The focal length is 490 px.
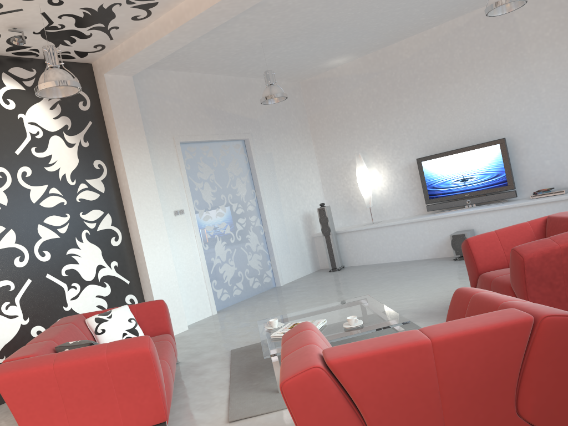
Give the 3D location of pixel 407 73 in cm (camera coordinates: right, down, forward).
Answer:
(201, -228, 802)

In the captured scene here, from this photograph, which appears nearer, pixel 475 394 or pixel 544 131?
pixel 475 394

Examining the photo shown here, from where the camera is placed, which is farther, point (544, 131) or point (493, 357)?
point (544, 131)

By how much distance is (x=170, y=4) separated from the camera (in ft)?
16.1

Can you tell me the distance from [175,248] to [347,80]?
173 inches

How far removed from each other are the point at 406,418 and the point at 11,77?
17.4ft

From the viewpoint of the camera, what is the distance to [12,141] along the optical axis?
204 inches

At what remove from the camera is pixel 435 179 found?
776cm

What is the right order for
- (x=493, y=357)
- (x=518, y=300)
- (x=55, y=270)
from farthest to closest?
(x=55, y=270), (x=518, y=300), (x=493, y=357)

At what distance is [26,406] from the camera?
295 cm

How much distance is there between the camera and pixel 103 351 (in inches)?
120

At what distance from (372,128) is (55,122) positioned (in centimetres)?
512

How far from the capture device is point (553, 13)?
6.64 metres

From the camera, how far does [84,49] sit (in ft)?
18.3

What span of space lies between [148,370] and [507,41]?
6.62 meters

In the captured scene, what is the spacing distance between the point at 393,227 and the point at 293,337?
19.1 feet

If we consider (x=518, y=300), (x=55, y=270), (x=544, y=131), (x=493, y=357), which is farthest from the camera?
(x=544, y=131)

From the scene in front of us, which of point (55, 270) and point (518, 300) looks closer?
point (518, 300)

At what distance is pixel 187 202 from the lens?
6855 millimetres

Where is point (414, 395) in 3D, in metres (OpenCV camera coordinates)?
(0.48, 0.68, 1.82)

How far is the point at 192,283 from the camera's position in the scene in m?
6.72

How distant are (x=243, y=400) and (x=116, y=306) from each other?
2862 mm

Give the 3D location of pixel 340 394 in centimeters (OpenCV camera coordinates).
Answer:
(21, 67, 182)
